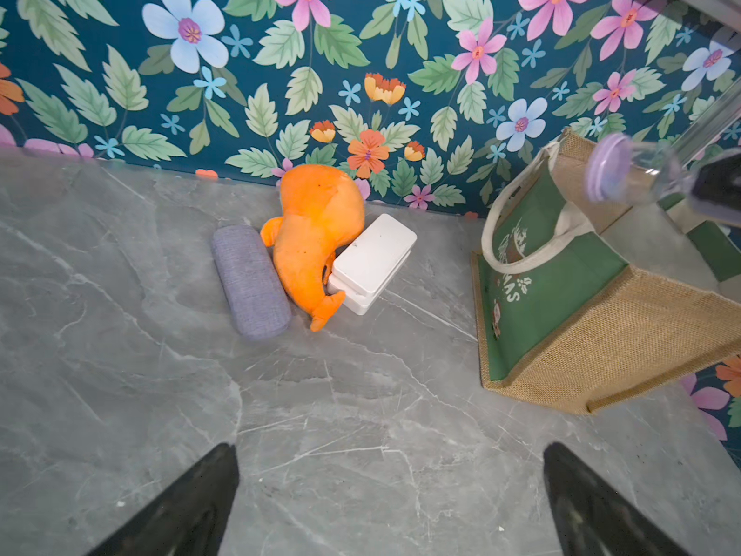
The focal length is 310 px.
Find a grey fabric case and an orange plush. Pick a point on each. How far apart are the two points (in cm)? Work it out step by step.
Grey fabric case: pixel (253, 288), depth ≈ 36.0 cm
Orange plush: pixel (321, 222), depth ≈ 40.7 cm
Difference in the image plane ≈ 10.4 cm
Depth difference = 40.7 − 36.0 = 4.7 cm
Distance = √(difference in the image plane² + depth difference²) = √(10.4² + 4.7²) = 11.4 cm
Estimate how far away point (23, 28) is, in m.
0.344
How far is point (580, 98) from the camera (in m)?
0.504
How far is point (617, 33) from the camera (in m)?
0.437
